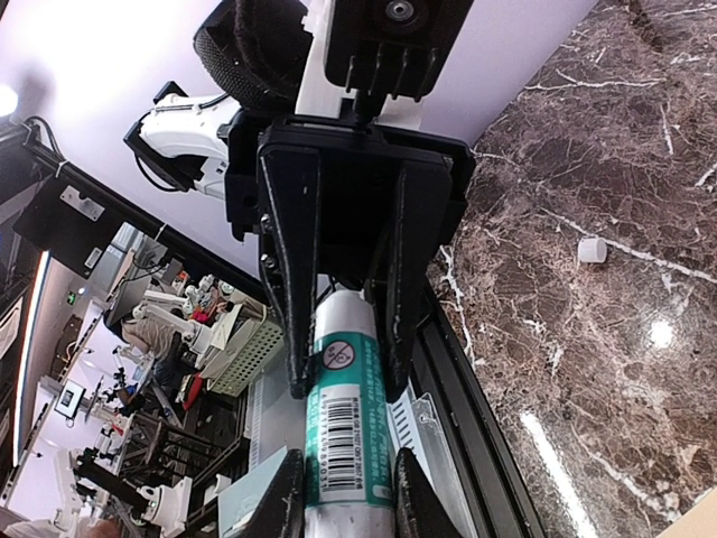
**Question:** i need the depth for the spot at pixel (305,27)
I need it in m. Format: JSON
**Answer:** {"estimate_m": 0.173}

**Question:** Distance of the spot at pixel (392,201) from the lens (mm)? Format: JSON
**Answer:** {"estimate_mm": 133}

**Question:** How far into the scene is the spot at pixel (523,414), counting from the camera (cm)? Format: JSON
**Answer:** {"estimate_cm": 30.9}

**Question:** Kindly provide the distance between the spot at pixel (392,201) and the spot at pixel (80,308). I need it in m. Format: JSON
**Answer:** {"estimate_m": 6.332}

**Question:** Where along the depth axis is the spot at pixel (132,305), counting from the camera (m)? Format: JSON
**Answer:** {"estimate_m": 1.027}

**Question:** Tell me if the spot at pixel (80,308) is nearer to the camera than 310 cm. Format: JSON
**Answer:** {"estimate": false}

